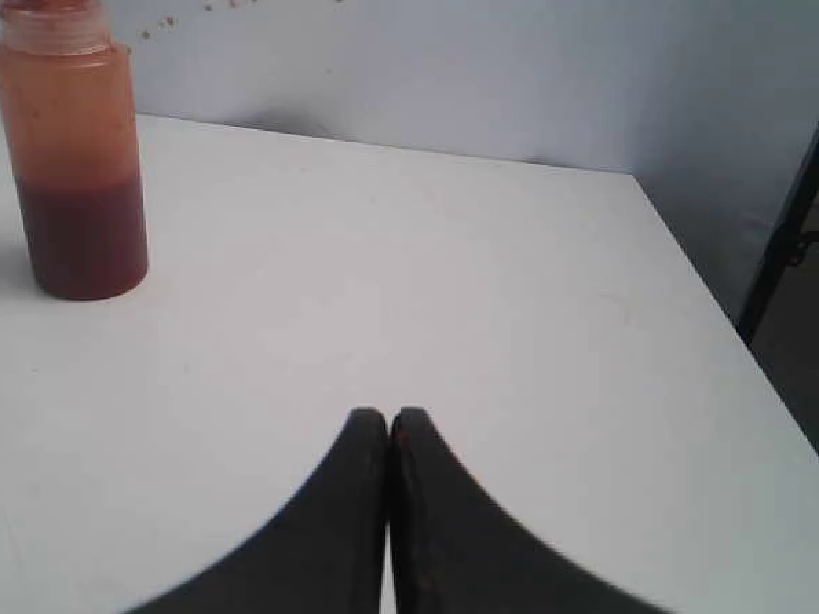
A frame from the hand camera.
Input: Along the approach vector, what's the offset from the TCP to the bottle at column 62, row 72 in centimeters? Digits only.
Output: 27.7
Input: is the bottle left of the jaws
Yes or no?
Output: Yes.
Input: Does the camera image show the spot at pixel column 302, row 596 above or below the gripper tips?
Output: Below.
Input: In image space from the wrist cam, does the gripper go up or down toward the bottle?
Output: up
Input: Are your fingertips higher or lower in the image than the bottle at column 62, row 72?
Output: Lower.
